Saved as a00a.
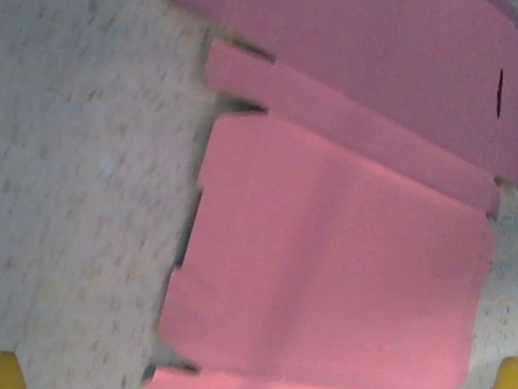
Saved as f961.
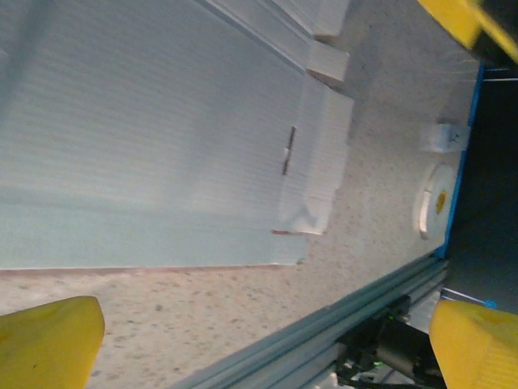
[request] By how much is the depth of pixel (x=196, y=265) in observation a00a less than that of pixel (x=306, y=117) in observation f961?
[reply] 1.6 inches.
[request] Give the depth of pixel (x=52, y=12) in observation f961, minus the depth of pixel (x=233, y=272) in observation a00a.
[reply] -4.1 inches.
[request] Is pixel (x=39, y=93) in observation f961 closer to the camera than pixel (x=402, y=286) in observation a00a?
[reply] Yes.
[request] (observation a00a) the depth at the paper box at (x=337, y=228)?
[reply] 11.2 inches.
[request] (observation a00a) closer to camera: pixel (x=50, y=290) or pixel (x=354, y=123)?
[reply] Pixel (x=50, y=290).
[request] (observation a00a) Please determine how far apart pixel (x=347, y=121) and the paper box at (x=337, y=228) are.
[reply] 2.5 inches.
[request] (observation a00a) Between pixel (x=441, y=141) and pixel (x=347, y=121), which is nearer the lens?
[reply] Pixel (x=347, y=121).
